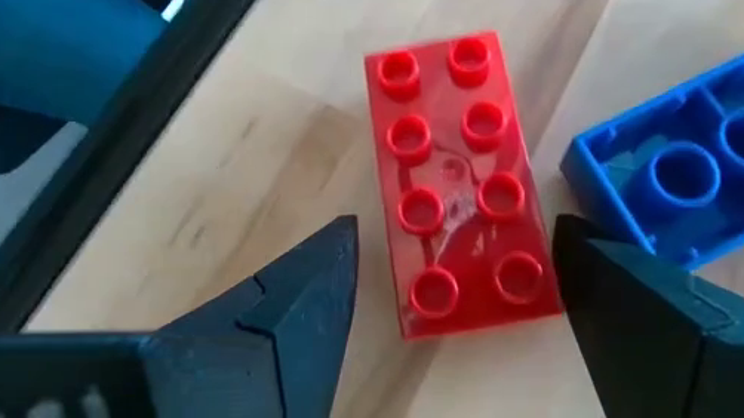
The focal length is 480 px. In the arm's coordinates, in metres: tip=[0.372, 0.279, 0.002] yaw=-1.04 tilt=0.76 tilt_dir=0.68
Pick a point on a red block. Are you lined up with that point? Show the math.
Red block: pixel (475, 277)
Going straight down, the gripper lands at: (464, 234)
Offset right in the image ≈ 0.002 m
Offset up in the image ≈ -0.012 m
Image right, in the arm's axes = (cos(yaw), sin(yaw)) = (cos(-1.04), sin(-1.04)) = (0.506, -0.862)
Image up, in the arm's axes = (-sin(yaw), cos(yaw)) = (0.862, 0.506)
Move = offset right × image right + offset up × image up = 0.002 × (0.506, -0.862) + (-0.012) × (0.862, 0.506) = (-0.009, -0.008) m
Goal = tip + move = (0.372, 0.279) + (-0.009, -0.008) = (0.363, 0.271) m
Length of the move = √((-0.009)² + (-0.008)²) = 0.012 m
Lined up (within 0.02 m)? 0.012 < 0.02, so yes
